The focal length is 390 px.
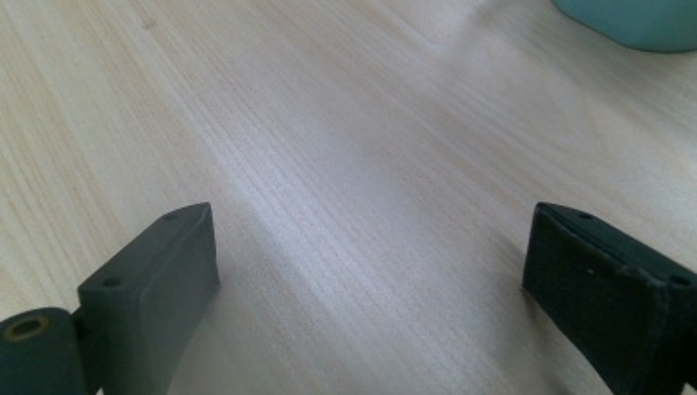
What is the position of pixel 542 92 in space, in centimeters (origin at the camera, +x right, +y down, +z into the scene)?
(6.7, -3.6, 13.6)

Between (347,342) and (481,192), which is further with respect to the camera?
(481,192)

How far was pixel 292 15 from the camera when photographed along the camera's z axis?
0.15 meters

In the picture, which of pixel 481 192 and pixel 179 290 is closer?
pixel 179 290

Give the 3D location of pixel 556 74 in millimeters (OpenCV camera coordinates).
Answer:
(74, -44, 140)

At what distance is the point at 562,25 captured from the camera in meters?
0.15

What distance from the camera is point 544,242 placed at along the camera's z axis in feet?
0.27

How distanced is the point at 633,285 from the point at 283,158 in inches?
3.57

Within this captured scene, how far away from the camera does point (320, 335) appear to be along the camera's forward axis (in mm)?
94

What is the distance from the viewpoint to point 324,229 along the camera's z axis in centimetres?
10.8

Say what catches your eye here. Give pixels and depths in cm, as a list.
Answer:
- teal mug [644,15]: 13.6 cm

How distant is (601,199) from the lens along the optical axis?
0.379 ft

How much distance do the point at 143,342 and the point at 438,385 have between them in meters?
0.06

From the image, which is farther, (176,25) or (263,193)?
(176,25)

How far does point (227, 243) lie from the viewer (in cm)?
10.5

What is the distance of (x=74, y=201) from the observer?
4.35 inches

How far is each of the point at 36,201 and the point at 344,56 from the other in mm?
109

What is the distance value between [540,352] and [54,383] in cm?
9.6
